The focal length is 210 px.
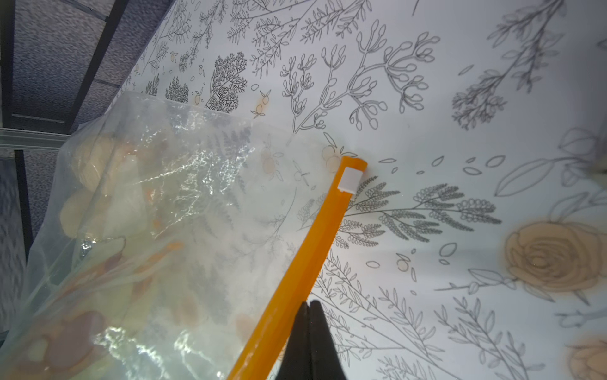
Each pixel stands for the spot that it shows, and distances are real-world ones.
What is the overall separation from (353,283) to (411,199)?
0.200ft

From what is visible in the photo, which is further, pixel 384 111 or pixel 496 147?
pixel 384 111

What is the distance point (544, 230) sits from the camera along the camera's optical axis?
8.6cm

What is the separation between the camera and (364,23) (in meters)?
0.122

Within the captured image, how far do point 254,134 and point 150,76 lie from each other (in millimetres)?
224

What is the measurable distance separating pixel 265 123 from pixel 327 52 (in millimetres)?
66

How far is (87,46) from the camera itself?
333 millimetres

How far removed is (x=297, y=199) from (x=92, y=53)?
448mm

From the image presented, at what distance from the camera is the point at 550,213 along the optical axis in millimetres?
85

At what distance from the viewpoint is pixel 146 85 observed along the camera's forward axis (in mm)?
298

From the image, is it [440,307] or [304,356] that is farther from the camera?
[440,307]

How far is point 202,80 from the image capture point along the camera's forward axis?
21.8 centimetres

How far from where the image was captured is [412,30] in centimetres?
10.9

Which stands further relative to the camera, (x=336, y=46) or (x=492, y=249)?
(x=336, y=46)

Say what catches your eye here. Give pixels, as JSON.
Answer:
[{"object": "white slider", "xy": [350, 177]}]

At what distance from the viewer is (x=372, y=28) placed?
0.394 ft

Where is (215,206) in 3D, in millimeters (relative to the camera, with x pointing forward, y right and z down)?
(213, -91, 14)

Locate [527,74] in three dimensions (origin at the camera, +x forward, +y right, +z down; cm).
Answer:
(8.6, 9.0, -4.5)
